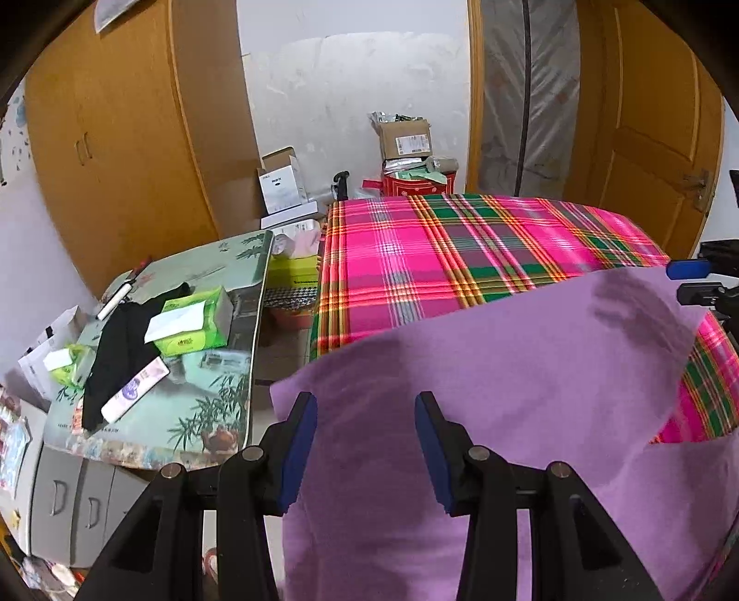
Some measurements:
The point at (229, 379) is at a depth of 38 cm.
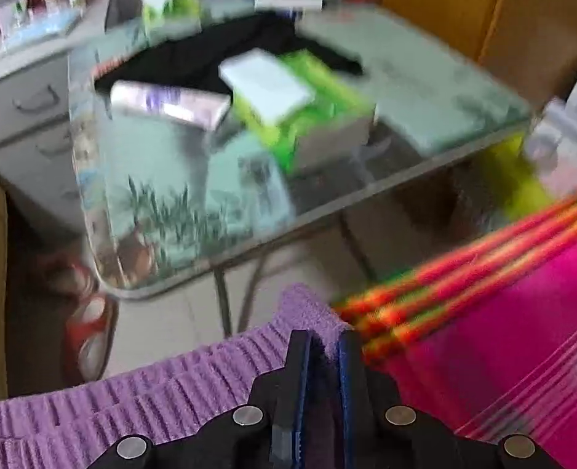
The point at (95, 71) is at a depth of 52 cm.
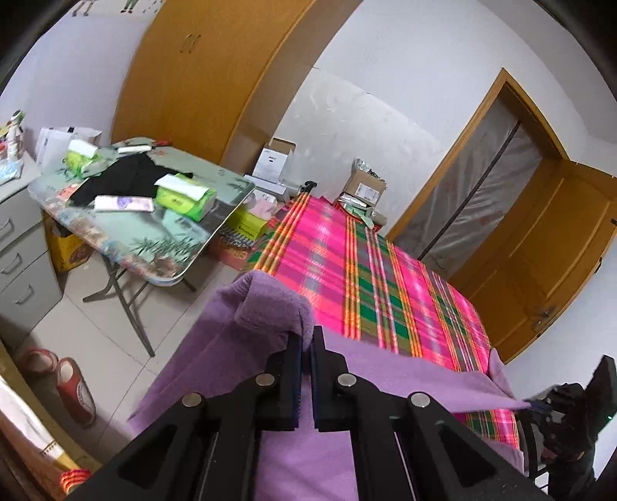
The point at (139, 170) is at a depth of 47 cm.
